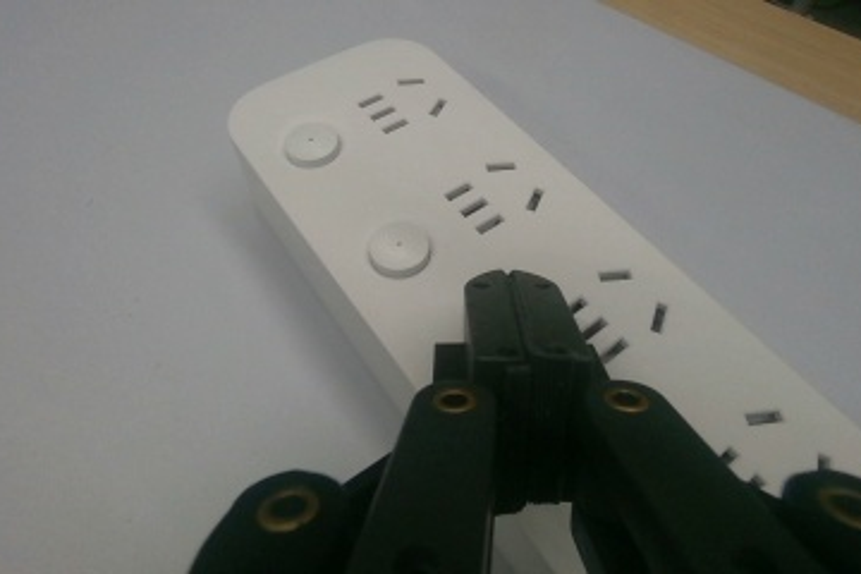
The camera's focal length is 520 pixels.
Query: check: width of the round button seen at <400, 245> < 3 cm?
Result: Yes
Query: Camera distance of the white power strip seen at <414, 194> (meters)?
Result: 0.129
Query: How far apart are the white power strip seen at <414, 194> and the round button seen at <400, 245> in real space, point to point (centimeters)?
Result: 1.7
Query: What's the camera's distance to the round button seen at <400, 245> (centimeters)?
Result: 11.9
